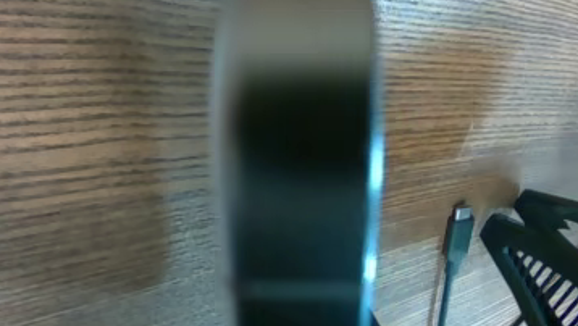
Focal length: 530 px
- Depth to the spot at (528, 155), please. Report lengths in cm. Round it. Digits only.
= 26
- Determine whether the spot at (499, 309) is positioned at a distance of less than 10 cm from the camera.
= No
- Report the depth value at the spot at (490, 75). Report lengths in cm. Round it. Digits only.
= 21
- Need depth of the spot at (467, 178) from the camera. Report lengths in cm. Round it. Digits only.
= 23
- Camera distance of the spot at (76, 202) in cm? Round it. Digits only.
= 13
- Estimate how far from the lens the spot at (165, 152) is. Report lengths in cm. Round it. Digits only.
= 13
- Depth to the spot at (551, 18), please. Report lengths in cm. Round it. Digits only.
= 22
- How far off is the spot at (528, 155) from the spot at (467, 178) in cm? Round it. Digits only.
= 5
